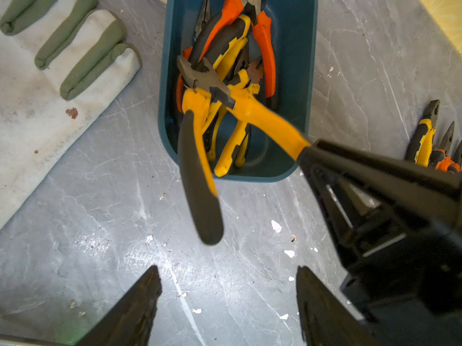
As the camera sees it, on which side, left or right, is the white work glove at (13,125) free to be touched without a sideways swipe also catching the pliers at (259,28)?
Left.
To pass between the pliers at (259,28) and the white work glove at (13,125) without going around either, which side of the pliers at (259,28) should the fingers skim past, left or right?
Left.
With a dark bar growing down from the image's top, would the white work glove at (13,125) stay uncovered longer than the pliers at (259,28)?
Yes.
